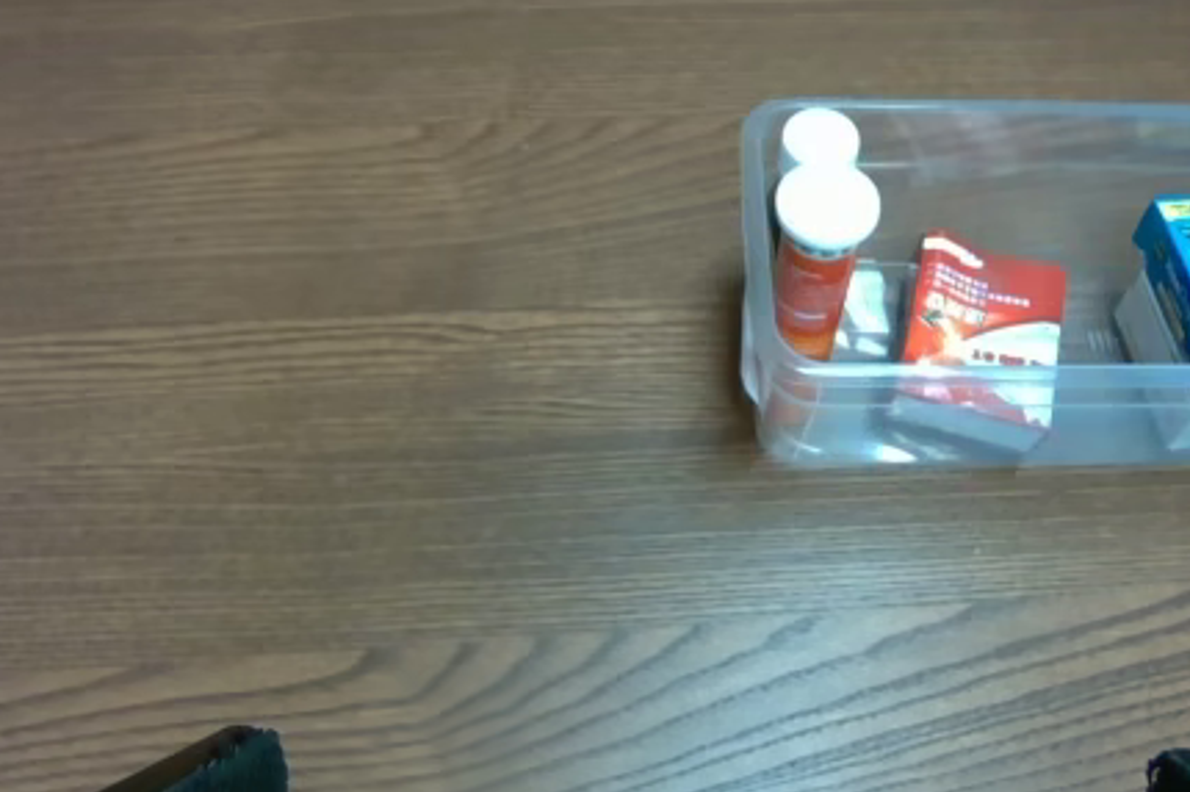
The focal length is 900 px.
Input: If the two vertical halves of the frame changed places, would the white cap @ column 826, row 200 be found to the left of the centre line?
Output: Yes
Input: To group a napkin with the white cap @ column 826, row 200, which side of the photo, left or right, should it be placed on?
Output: Right
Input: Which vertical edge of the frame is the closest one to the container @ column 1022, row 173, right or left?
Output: Right
